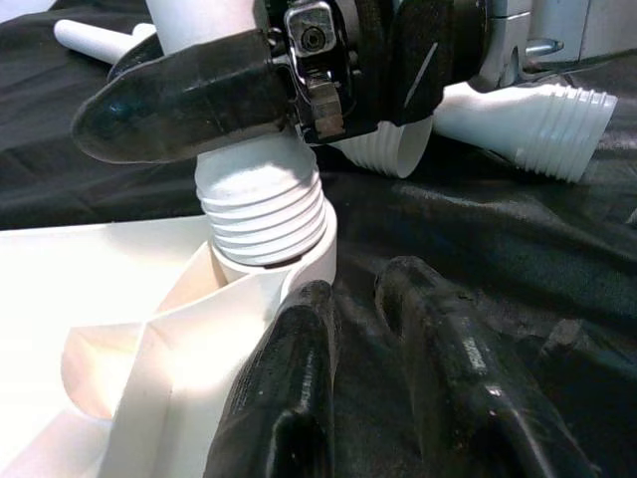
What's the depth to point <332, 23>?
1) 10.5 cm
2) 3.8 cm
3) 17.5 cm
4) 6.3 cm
1)
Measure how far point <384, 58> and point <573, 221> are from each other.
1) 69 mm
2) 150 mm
2)
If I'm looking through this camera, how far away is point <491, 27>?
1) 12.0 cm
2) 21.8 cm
1)
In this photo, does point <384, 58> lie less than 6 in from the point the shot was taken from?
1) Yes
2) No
1)
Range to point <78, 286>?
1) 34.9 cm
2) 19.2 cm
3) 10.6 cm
2)
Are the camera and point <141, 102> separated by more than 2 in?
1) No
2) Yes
2)
